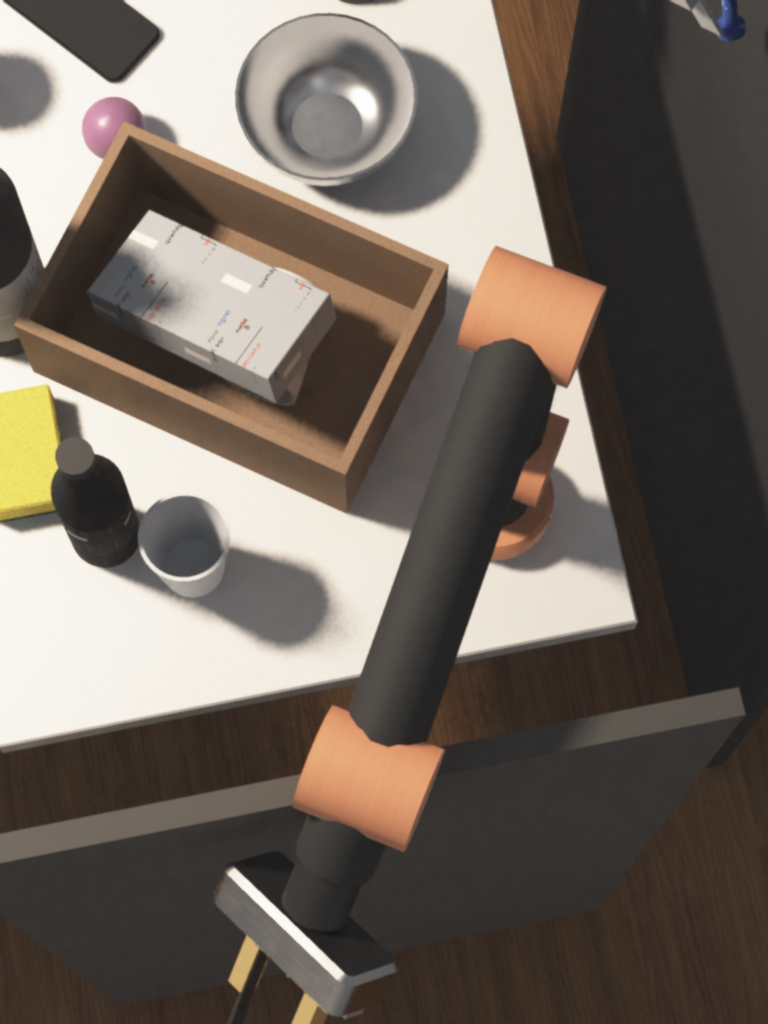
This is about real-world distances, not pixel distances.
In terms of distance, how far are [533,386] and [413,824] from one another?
30.7 cm

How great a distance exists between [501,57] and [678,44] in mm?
193

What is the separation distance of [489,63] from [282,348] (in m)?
0.389

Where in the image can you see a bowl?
(326, 98)

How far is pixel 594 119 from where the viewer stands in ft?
9.444

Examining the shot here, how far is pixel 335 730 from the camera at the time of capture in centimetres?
167.9

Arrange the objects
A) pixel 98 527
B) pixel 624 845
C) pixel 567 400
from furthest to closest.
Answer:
pixel 624 845
pixel 567 400
pixel 98 527

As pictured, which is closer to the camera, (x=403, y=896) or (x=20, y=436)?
(x=20, y=436)

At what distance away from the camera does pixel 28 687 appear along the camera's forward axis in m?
2.098

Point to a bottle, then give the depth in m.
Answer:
[94, 505], 1.973 m

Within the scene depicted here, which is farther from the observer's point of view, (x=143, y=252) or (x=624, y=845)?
(x=624, y=845)

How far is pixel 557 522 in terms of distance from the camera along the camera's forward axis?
2.138 meters

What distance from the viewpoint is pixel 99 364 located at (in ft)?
6.723

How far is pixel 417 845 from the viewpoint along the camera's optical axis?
81.79 inches

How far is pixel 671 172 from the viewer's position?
2491mm

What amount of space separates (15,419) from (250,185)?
11.06 inches

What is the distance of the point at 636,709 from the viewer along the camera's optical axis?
69.42 inches

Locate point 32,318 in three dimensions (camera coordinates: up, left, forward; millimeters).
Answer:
(159, 289, 2064)

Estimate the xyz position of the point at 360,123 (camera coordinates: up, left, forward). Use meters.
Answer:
(0.345, 0.021, 2.230)
